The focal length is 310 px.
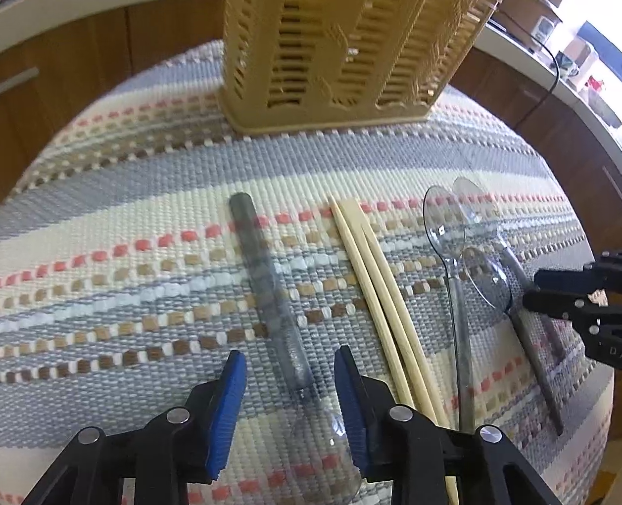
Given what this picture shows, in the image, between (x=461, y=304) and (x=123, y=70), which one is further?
(x=123, y=70)

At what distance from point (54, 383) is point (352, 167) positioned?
0.218 m

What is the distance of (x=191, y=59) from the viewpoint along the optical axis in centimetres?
23.0

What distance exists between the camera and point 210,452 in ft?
0.186

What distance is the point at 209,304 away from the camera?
136 mm

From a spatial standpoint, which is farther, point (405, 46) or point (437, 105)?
point (437, 105)

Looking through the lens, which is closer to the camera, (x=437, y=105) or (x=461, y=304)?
(x=461, y=304)

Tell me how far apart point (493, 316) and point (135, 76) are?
1.125 ft

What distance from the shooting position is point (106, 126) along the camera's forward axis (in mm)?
173

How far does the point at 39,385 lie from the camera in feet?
0.305

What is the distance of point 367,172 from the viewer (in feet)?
0.660

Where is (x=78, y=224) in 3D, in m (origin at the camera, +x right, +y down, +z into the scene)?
(-0.132, -0.020, 0.136)

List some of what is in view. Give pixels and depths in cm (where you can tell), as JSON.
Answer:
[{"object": "striped woven mat", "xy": [155, 262], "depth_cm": 13.8}, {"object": "tan slotted basket", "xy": [342, 39], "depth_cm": 14.6}, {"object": "clear spoon", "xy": [273, 296]}]

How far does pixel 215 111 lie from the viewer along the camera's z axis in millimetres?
199

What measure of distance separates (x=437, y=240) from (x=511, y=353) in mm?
94

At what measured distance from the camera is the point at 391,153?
21.9 cm

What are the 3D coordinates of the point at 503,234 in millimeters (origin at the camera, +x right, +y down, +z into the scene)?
(159, -19, 214)

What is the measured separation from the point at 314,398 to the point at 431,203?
0.502 ft
